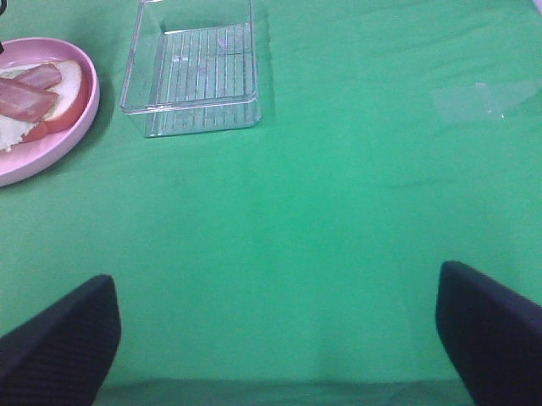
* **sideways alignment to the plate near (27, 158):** Left by 23.6 centimeters
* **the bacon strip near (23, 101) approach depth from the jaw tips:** 34.4 centimeters
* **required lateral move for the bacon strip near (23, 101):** Left
